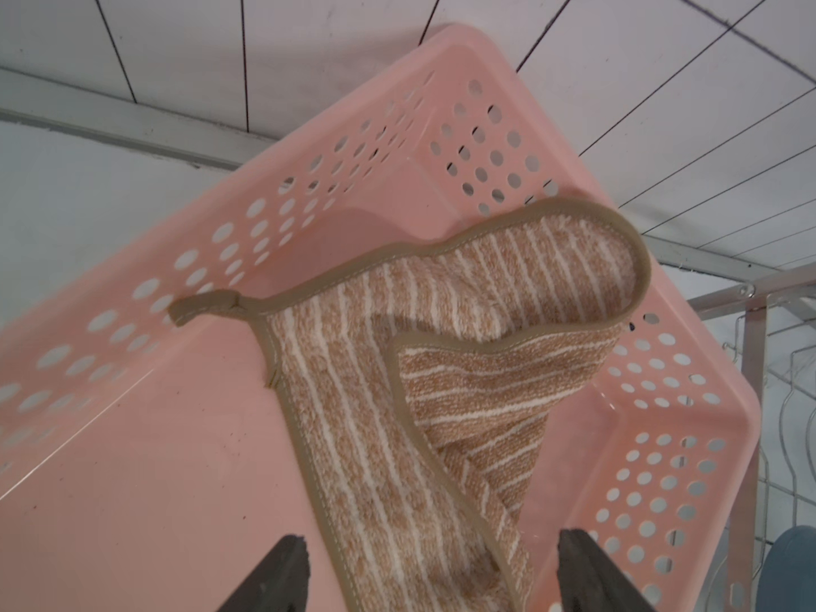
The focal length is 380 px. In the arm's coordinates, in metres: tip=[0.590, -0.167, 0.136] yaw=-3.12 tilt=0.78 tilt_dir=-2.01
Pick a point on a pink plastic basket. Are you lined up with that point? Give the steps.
Pink plastic basket: at (93, 489)
Spot straight below the gripper: (320, 479)
Error right in the image: about -0.094 m
Error up in the image: about 0.000 m
Image right, in the arm's axes = (cos(yaw), sin(yaw)) = (cos(-3.12), sin(-3.12)) = (-1.000, -0.022)
Image up, in the arm's axes = (-sin(yaw), cos(yaw)) = (0.022, -1.000)
Move = error right * image right + error up * image up = -0.094 * (-1.000, -0.022) + 0.000 * (0.022, -1.000) = (0.094, 0.002) m
Goal = tip + move = (0.590, -0.167) + (0.094, 0.002) = (0.684, -0.165) m
Distance to move = sqrt(0.094^2 + 0.002^2) = 0.094 m
Lined up (within 0.02 m)? 0.094 >= 0.02, so no
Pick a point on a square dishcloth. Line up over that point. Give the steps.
Square dishcloth: at (387, 462)
Spot straight below the gripper: (320, 479)
Error right in the image: about 0.034 m
Error up in the image: about 0.006 m
Image right, in the arm's axes = (cos(yaw), sin(yaw)) = (cos(-3.12), sin(-3.12)) = (-1.000, -0.022)
Image up, in the arm's axes = (-sin(yaw), cos(yaw)) = (0.022, -1.000)
Move = error right * image right + error up * image up = 0.034 * (-1.000, -0.022) + 0.006 * (0.022, -1.000) = (-0.034, -0.007) m
Goal = tip + move = (0.590, -0.167) + (-0.034, -0.007) = (0.556, -0.174) m
Distance to move = sqrt((-0.034)^2 + (-0.007)^2) = 0.035 m
Lined up before moving (within 0.02 m)? 0.035 >= 0.02, so no
